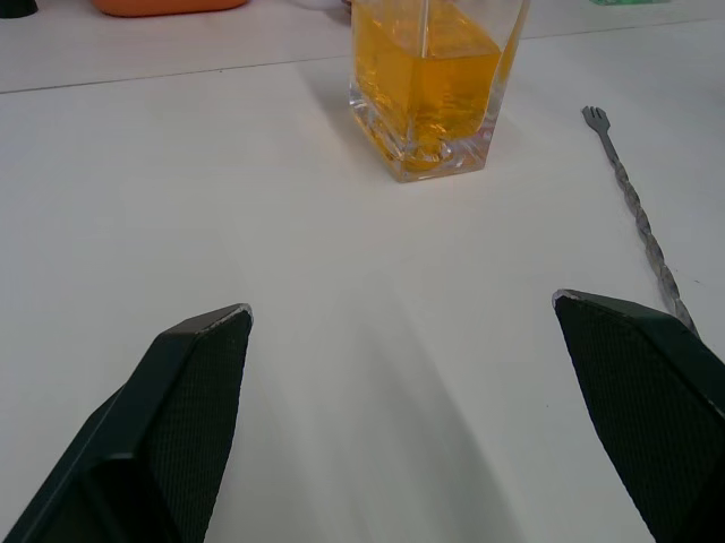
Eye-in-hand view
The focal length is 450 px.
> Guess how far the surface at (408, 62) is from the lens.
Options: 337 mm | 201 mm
201 mm
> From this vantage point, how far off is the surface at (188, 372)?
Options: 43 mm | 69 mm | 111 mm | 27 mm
69 mm
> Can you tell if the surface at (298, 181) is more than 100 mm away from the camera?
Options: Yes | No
Yes
